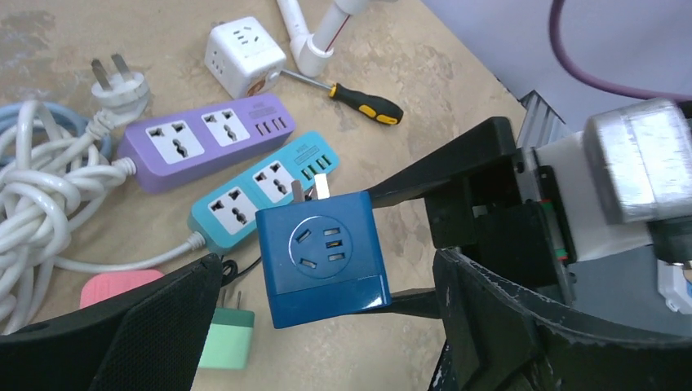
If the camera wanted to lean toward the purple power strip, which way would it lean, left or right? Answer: Left
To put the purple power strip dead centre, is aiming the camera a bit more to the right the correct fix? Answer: No
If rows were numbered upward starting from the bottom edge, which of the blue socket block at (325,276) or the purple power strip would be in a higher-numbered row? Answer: The purple power strip
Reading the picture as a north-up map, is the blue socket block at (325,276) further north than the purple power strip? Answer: No
